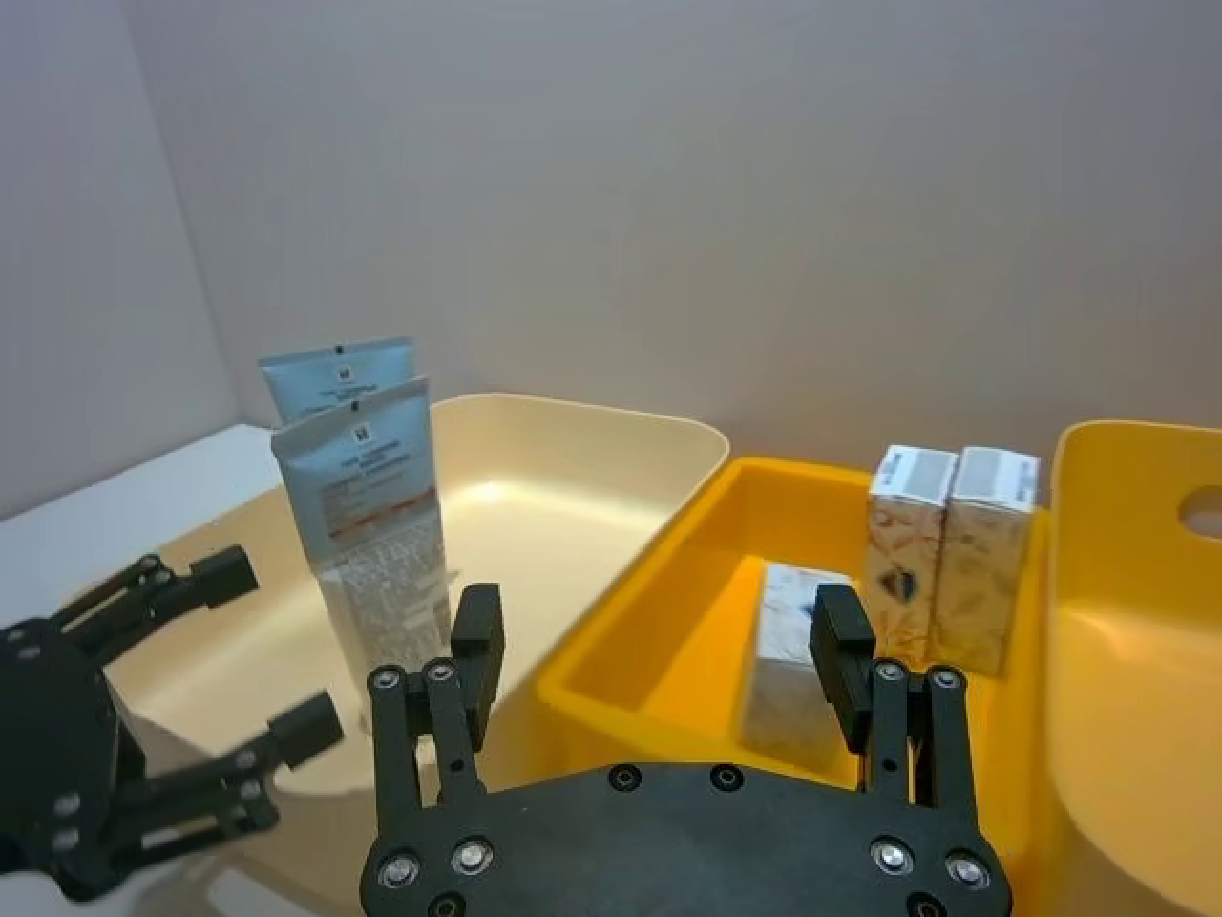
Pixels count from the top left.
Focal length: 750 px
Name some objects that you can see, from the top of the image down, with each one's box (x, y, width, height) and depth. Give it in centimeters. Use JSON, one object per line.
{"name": "cream plastic bin", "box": [109, 394, 618, 513], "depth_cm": 58.7}
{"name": "yellow plastic bin", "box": [1037, 422, 185, 495], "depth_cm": 30.9}
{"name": "small cardboard box", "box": [863, 445, 94, 222], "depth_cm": 35.8}
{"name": "small cardboard box", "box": [930, 447, 109, 227], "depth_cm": 34.5}
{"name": "yellow plastic bin", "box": [538, 458, 510, 448], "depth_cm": 38.8}
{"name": "small cardboard box", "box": [739, 564, 113, 204], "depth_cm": 26.4}

